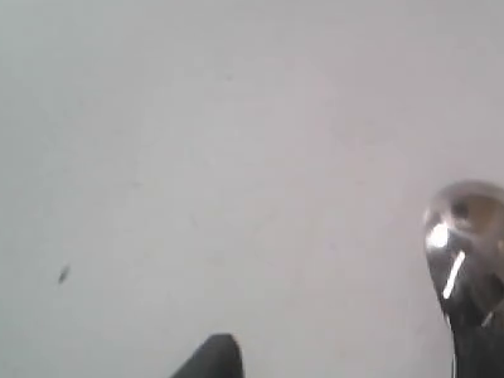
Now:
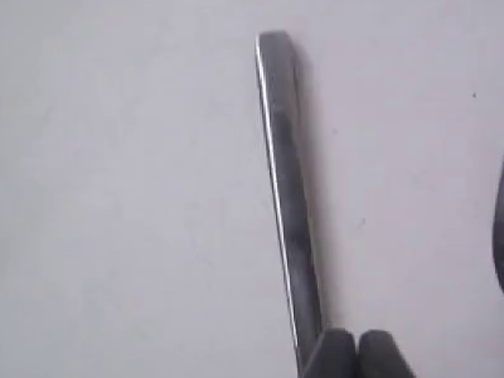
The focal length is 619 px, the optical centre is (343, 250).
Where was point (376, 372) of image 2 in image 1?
on the gripper
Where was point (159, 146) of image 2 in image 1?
out of view
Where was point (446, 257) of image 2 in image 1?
out of view
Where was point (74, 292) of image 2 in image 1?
out of view
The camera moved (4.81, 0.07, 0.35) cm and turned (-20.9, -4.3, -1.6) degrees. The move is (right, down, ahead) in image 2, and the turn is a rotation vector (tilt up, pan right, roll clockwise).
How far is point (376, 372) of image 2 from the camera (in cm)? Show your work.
Same point in image 1: it moves with the camera, so can't triangulate
Depth by eye ≈ 10.5 cm
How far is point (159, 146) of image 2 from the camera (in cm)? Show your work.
Same point in image 1: out of view, so can't triangulate
Depth by eye ≈ 19.8 cm
